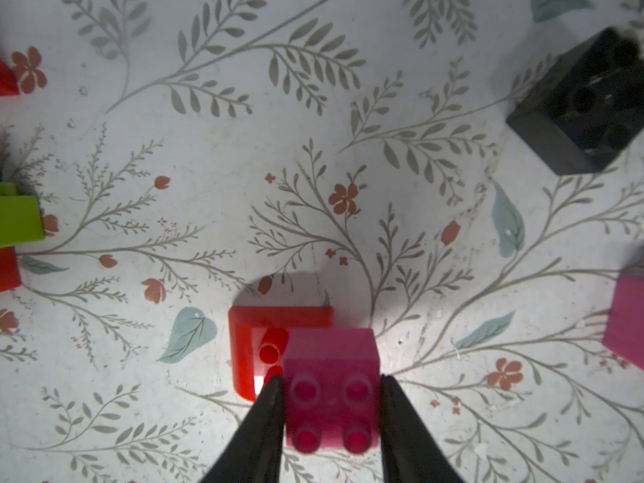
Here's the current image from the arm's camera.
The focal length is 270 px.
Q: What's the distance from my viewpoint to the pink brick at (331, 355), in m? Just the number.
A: 0.088
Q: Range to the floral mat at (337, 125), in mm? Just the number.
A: 113
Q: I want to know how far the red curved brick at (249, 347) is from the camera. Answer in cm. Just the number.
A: 11.8
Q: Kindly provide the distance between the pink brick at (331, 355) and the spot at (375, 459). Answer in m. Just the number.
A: 0.086
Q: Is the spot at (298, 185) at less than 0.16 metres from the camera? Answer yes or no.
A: yes
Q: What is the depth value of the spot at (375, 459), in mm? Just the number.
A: 136
